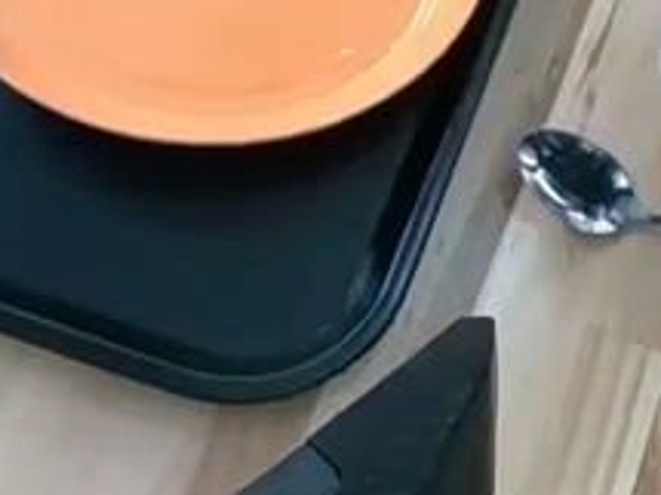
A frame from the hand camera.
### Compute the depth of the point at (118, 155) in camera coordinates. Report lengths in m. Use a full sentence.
The point at (118, 155) sits 0.452 m from the camera.

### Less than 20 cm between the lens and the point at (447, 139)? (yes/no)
no

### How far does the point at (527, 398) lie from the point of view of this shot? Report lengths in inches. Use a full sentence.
Relative to the camera, the point at (527, 398) sits at a depth of 16.5 in.

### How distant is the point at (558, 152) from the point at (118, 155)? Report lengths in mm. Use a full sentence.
The estimated distance from the point at (558, 152) to the point at (118, 155) is 194 mm.

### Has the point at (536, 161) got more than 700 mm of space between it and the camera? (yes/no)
no

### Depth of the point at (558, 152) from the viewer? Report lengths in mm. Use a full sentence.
Along the camera's viewing axis, the point at (558, 152) is 456 mm out.

